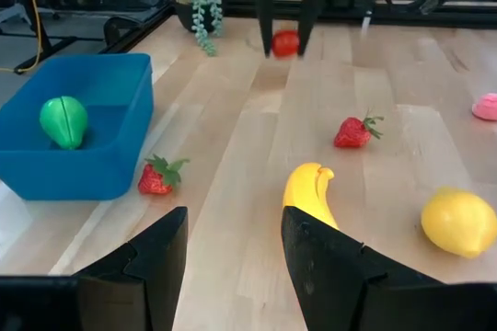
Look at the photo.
What sideways direction in this view does the strawberry located at 161,176 need to be moved for it to be in line with the gripper?
Right
Which direction, right or left, would a robot push the banana to get it to the lemon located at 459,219?
Right
